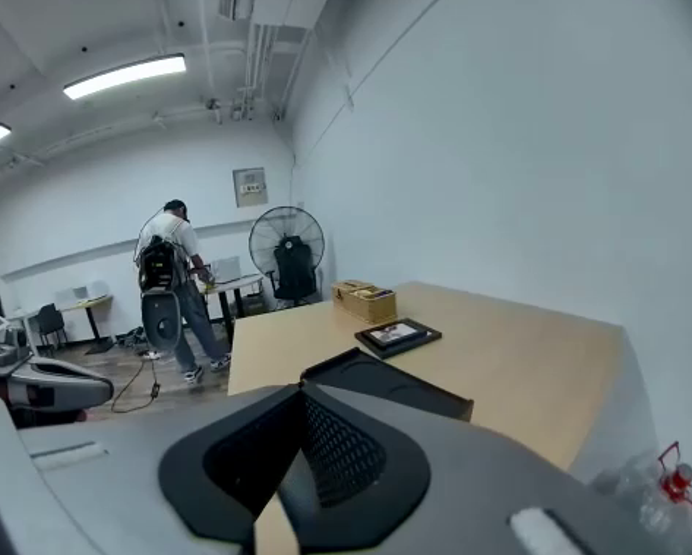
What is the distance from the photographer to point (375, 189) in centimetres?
147.4

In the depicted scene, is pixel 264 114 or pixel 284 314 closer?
pixel 284 314

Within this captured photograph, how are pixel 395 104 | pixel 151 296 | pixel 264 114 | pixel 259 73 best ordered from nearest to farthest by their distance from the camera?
pixel 395 104 → pixel 151 296 → pixel 259 73 → pixel 264 114

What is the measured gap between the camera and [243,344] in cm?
65.8

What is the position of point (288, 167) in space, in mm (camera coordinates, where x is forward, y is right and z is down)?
(2974, -797, -1623)

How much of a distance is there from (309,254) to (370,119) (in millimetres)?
1546

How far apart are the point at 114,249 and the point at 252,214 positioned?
82.22 inches

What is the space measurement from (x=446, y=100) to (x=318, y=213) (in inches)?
73.53

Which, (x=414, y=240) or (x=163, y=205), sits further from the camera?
(x=163, y=205)

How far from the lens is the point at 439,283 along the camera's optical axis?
1.128m

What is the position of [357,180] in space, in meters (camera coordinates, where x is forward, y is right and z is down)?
(1.643, 0.104, -0.743)

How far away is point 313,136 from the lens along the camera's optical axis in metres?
2.182

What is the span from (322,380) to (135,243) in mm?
3419

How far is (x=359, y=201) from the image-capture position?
5.523 feet

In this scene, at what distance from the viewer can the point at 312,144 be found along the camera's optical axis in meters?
2.265

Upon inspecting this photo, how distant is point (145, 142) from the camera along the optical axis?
6.674 ft

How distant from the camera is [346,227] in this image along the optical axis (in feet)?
6.466

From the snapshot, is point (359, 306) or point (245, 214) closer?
point (359, 306)

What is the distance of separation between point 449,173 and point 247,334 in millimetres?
1094

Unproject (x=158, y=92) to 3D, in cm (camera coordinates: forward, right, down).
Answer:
(161.0, -215.6, -230.6)

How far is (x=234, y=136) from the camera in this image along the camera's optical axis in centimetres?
258.3

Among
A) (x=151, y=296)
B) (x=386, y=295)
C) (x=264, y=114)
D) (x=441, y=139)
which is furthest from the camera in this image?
(x=264, y=114)

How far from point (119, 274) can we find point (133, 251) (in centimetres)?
42.0
